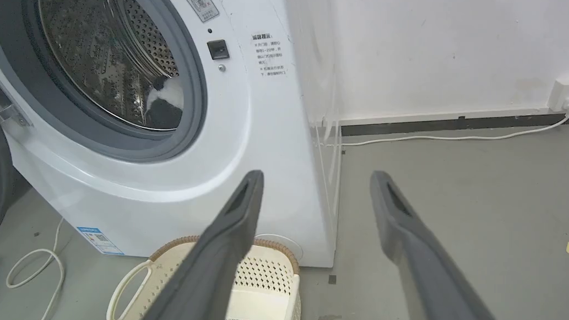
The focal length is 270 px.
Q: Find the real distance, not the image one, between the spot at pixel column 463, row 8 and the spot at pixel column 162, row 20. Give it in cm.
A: 72.9 cm.
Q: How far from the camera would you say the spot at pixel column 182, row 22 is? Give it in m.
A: 0.328 m.
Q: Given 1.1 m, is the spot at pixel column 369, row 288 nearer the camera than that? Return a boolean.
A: True
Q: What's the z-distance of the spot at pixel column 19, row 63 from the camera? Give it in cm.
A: 43.5 cm.
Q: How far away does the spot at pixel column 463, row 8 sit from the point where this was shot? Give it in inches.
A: 25.6 in.
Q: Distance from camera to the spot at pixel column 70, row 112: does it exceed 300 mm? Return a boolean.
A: True
